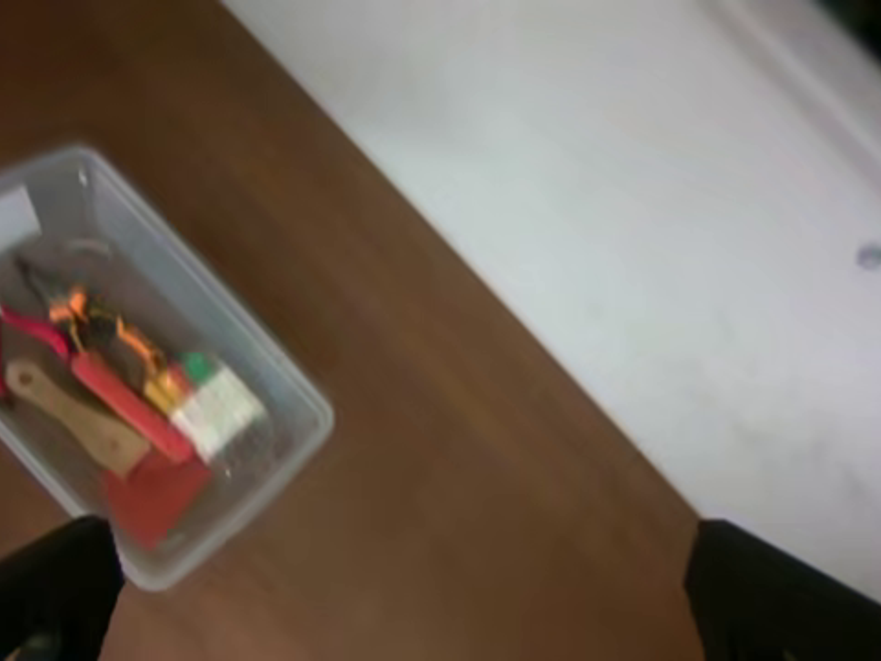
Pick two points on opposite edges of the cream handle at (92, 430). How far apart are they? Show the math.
Physical size ≈ 13.1 cm
Opposite edges: (6, 373), (139, 462)
Size in pixels = sqrt((139 - 6)^2 + (462 - 373)^2) = 160 px
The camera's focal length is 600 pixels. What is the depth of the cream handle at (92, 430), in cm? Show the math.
Depth = focal length * physical size / size in pixels = 600 * 13.1 / 160 = 49.1 cm
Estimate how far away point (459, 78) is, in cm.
57.7
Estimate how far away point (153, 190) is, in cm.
61.2
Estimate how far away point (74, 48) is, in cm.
64.3
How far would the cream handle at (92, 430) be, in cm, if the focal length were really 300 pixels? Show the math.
Depth = focal length * physical size / size in pixels = 300 * 13.1 / 160 = 24.6 cm
